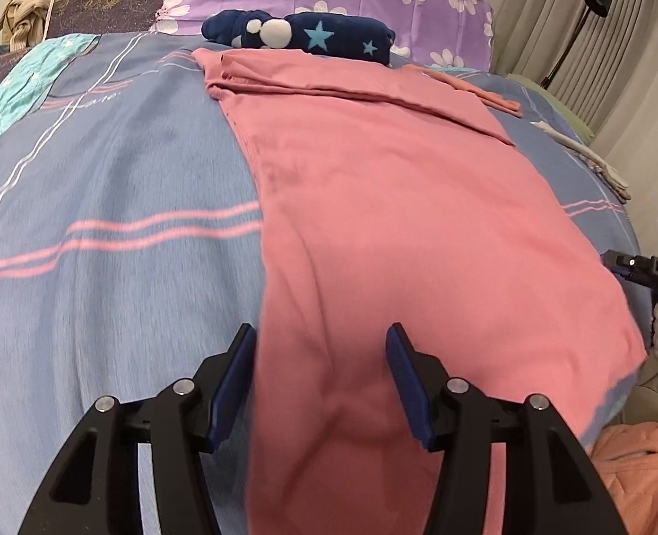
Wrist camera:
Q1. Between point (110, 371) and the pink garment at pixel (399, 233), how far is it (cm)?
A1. 16.5 centimetres

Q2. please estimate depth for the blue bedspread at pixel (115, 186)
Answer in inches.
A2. 5.8 inches

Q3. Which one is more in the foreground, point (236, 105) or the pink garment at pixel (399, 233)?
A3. the pink garment at pixel (399, 233)

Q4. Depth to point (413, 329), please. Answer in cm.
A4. 13.1 centimetres

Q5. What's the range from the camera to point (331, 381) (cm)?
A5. 11.0 centimetres

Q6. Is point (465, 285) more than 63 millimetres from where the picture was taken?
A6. yes

